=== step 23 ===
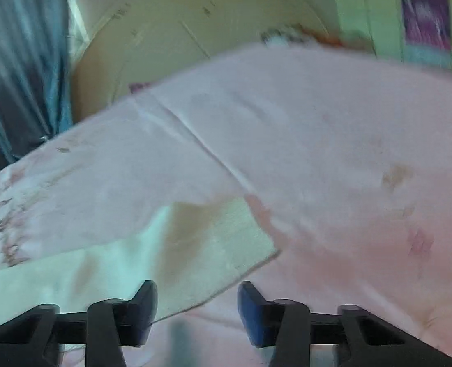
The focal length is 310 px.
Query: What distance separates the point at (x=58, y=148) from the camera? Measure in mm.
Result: 492 mm.
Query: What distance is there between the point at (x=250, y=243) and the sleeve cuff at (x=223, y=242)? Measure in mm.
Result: 21 mm.
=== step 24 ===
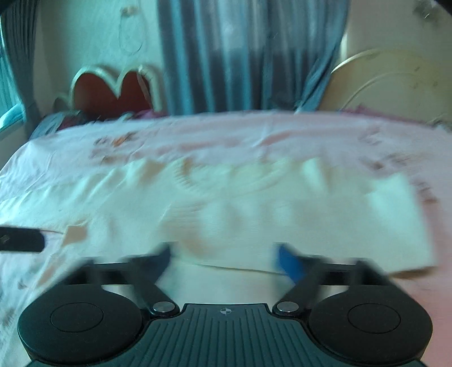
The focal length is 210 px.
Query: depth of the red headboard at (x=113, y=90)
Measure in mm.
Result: 1466 mm.
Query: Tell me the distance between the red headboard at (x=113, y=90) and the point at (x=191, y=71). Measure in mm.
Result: 743 mm.
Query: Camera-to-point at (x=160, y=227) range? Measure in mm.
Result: 213 mm.
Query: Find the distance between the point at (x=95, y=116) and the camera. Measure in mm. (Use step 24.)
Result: 1600 mm.
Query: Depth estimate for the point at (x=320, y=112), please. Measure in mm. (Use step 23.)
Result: 350 mm.
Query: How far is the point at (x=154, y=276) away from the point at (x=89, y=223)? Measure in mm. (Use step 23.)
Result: 130 mm.
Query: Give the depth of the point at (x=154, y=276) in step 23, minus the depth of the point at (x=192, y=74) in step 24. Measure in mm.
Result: -1117 mm.
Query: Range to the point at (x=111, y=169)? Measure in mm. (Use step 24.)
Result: 330 mm.
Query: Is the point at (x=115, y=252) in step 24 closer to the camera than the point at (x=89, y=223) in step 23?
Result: Yes.
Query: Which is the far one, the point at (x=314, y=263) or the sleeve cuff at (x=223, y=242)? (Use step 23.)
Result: The sleeve cuff at (x=223, y=242).
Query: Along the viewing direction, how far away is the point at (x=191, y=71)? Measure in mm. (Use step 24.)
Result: 1311 mm.
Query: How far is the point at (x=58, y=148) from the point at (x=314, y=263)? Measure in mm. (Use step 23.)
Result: 482 mm.
